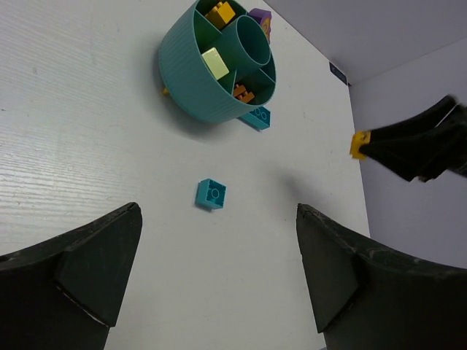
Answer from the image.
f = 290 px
**Are the gripper fingertips closer than 0.5 m to the small teal lego at [211, 191]? (Y/N)**
Y

**If the gripper were to line up with the round teal divided bowl at [203, 96], would it shift left or right?**
left

**Is the round teal divided bowl at [203, 96] still farther away than 0.5 m along the line the tool tip is pointing? (Y/N)**
N

